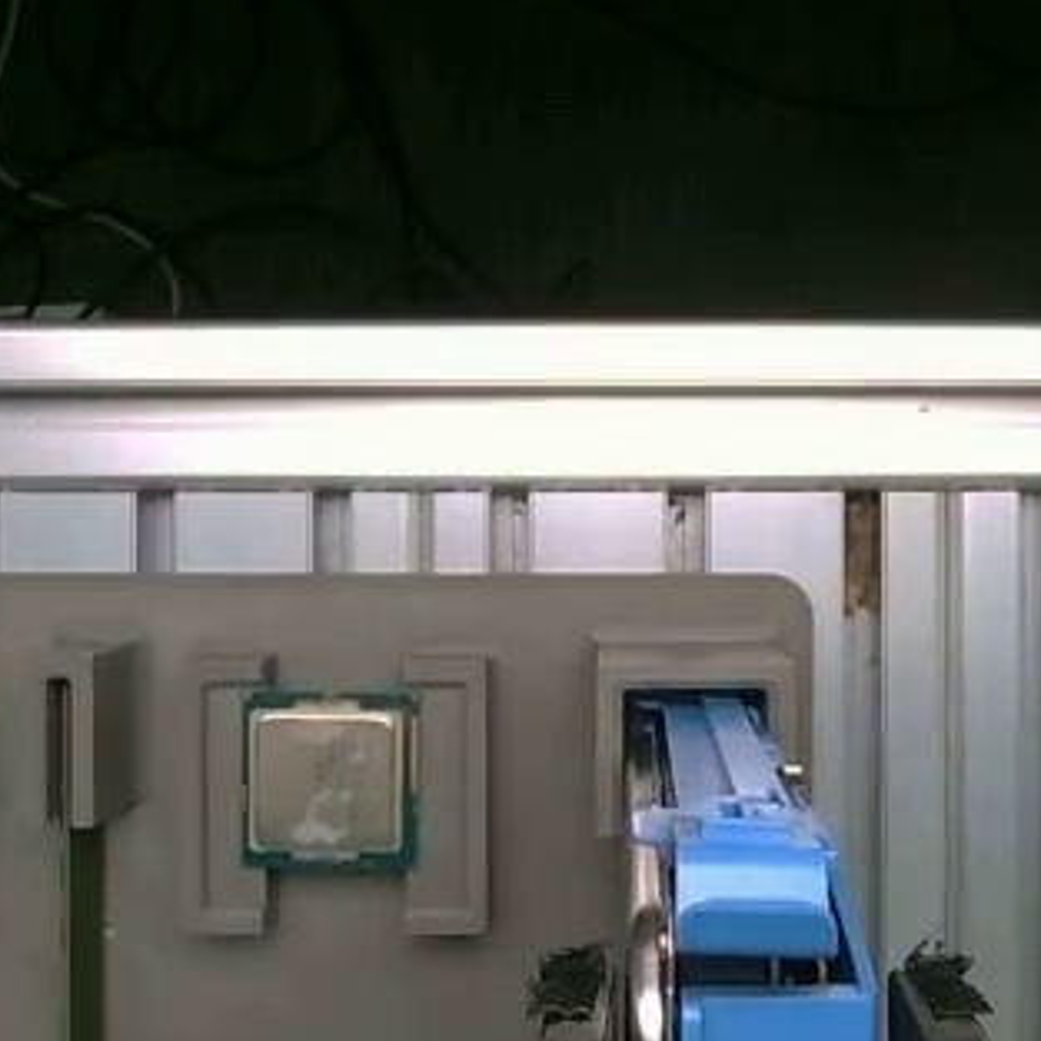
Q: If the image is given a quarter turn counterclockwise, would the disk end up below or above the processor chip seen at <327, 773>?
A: above
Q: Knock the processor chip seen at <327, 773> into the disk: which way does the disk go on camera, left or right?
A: right
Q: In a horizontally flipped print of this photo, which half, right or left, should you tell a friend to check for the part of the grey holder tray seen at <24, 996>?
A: right
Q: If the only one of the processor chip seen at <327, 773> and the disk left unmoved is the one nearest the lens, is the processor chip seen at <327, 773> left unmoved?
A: no
